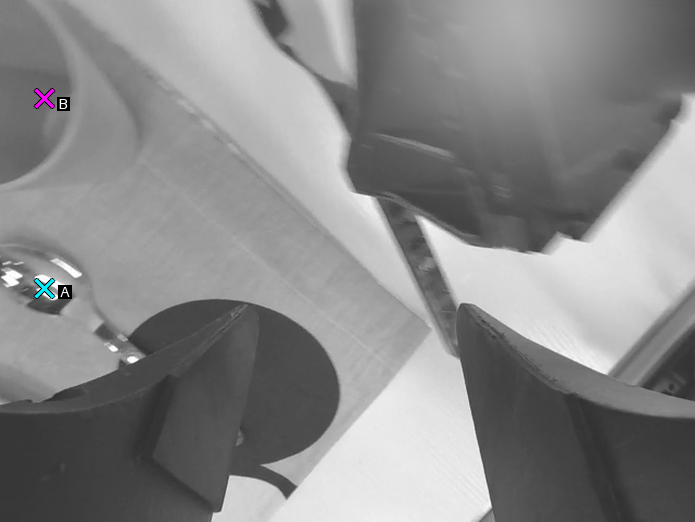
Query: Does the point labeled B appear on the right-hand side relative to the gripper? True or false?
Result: false
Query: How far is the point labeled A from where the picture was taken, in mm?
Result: In camera coordinates, the point labeled A has a depth of 273 mm.
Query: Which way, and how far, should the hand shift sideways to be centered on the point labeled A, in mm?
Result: The TCP must translate sideways to align with the point labeled A, by 203 mm to the left.
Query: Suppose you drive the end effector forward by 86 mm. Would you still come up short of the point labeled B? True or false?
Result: true
